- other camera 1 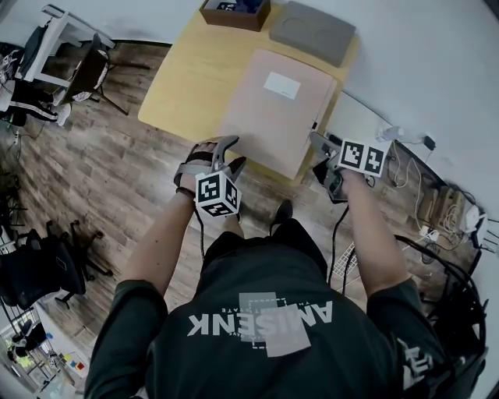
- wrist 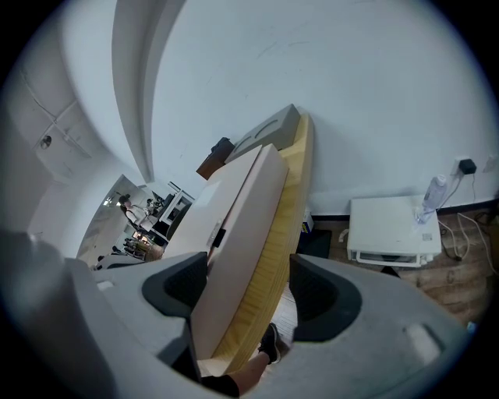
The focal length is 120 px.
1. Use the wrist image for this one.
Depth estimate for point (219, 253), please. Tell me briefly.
Maybe 0.112 m.
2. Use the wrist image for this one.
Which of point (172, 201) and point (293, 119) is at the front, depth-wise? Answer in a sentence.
It looks like point (293, 119) is nearer.
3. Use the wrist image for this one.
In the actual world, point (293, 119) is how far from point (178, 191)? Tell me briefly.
Just about 2.014 m.
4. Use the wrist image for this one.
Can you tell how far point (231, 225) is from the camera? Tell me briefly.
0.125 m or so.
